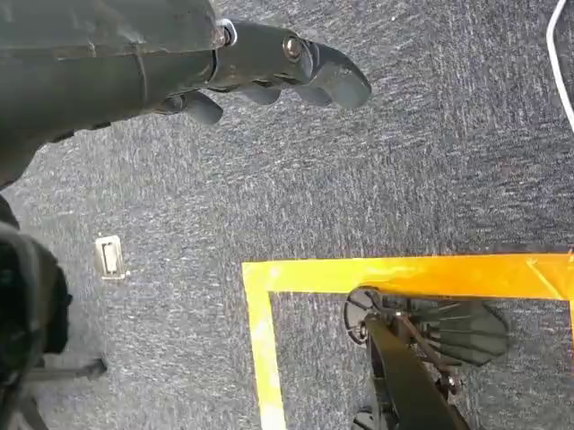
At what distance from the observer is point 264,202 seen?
0.598 metres

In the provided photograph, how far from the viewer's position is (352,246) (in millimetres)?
521

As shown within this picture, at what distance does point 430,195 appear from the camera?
1.514 ft

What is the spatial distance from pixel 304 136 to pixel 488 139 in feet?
0.766

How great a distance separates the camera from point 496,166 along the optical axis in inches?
16.64

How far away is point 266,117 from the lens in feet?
1.898

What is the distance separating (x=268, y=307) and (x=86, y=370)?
1.870 ft

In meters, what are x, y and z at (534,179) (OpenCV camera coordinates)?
(0.260, -0.037, 0.404)

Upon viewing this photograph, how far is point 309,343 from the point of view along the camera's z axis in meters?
0.585

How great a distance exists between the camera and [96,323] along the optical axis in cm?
88.8

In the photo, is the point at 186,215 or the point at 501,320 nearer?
the point at 501,320

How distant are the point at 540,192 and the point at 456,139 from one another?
0.337 feet

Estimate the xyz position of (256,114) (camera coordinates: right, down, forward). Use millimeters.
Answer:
(-48, -155, 589)

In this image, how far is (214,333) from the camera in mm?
687

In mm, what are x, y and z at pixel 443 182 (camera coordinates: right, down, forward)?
(183, -38, 452)

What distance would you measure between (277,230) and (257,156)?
121 millimetres

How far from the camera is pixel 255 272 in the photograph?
623 mm

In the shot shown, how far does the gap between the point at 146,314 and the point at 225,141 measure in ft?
1.344

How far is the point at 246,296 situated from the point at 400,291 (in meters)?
0.262

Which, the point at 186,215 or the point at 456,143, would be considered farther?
the point at 186,215

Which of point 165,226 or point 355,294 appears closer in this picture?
point 355,294
